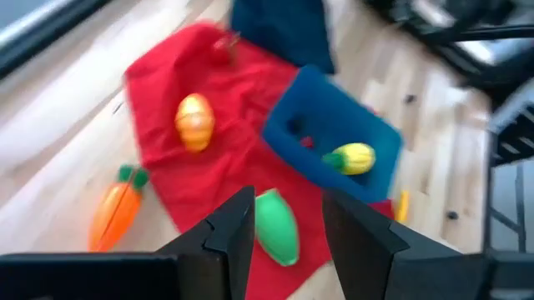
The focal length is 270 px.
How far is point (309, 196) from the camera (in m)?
0.38
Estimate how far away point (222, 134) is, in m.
0.36
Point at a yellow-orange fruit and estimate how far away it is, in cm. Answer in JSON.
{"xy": [193, 121], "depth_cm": 32.7}
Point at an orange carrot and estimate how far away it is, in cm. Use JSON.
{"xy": [113, 212], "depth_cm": 26.4}
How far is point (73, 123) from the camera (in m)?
0.31
